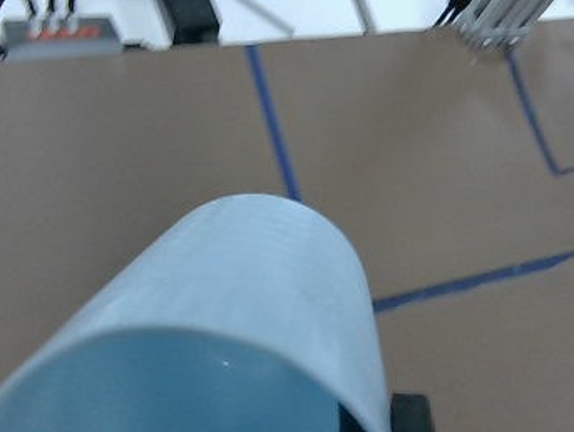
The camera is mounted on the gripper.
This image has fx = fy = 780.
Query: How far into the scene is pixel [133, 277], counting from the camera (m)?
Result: It's roughly 0.162 m from the lens.
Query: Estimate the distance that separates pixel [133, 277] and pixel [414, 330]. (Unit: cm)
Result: 43.7 cm
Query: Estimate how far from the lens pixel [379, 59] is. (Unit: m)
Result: Depth: 0.676 m.
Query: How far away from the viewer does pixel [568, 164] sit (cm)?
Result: About 68.6 cm from the camera.
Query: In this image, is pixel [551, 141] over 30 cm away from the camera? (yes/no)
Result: yes
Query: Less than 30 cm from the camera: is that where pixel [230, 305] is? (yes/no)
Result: yes
